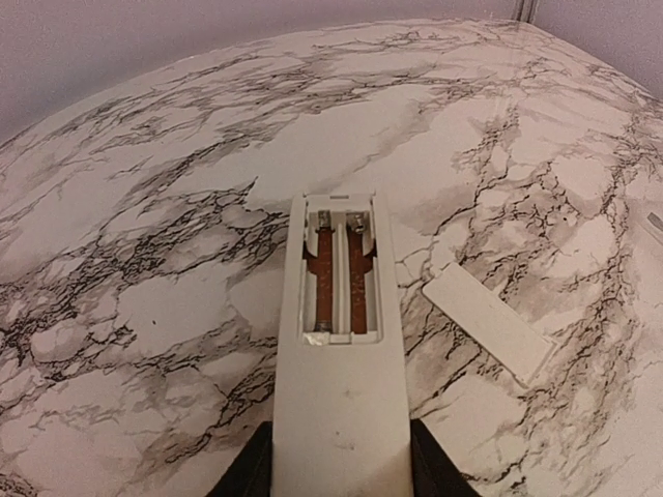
How far away does the surface at (359, 208) sit from the point where this was shot? Reply in plain English.

It's about 12.4 centimeters away.

The surface at (359, 208) is how far from the surface at (634, 326)? Reply in plain English.

Around 15.0 centimeters.

Estimate the distance between the camera and the surface at (271, 461). Reply in plain English.

It's about 7.7 centimeters away.

How far does the camera sit from the surface at (634, 326)? Reply in plain English.

The surface at (634, 326) sits about 12.9 centimeters away.

Quick sanity check: the surface at (91, 208) more than 13 centimeters out from the camera? True or false?

True

Farther one, the surface at (293, 385) or the surface at (131, 32)? Reply in plain English.

The surface at (131, 32) lies farther out.

I want to know how far the surface at (416, 343) is from the camera. Reply in plain English.

Estimated at 13.2 centimeters.

